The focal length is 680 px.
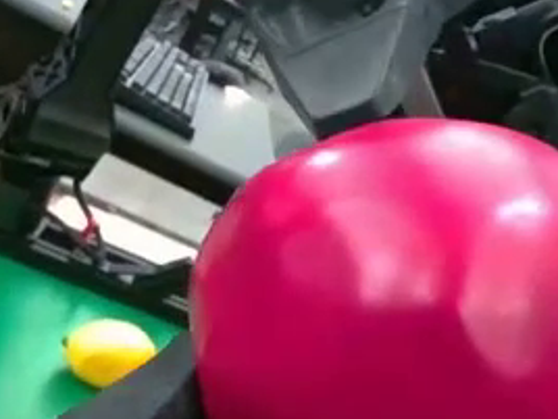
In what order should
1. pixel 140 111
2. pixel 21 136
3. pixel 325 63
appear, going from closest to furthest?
pixel 325 63, pixel 21 136, pixel 140 111

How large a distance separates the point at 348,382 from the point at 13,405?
1.462 ft

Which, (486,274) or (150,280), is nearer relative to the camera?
(486,274)

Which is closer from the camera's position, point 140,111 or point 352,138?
point 352,138

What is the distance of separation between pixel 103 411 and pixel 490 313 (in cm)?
4.6

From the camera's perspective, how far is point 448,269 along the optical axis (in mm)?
75

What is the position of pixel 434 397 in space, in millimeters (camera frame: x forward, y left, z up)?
(74, -18, -21)

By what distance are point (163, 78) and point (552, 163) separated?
1.084 metres

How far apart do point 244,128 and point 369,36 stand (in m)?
1.109

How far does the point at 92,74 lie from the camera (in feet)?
1.836

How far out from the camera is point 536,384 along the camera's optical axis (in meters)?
0.073

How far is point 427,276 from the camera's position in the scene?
0.075 m

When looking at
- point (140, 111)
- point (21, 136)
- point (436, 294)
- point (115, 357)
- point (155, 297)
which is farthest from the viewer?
point (140, 111)

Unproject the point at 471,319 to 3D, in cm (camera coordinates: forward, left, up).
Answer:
(7.3, -2.2, -1.2)

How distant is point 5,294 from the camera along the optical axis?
571 millimetres

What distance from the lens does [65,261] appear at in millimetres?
631

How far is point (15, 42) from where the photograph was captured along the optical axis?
91.5 centimetres

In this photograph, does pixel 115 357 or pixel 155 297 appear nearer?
pixel 115 357

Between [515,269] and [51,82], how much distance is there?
54.2 centimetres

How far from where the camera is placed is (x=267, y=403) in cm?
8.2

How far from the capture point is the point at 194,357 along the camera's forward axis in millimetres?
97

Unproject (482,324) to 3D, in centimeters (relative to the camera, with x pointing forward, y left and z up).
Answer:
(7.3, -2.3, -1.3)
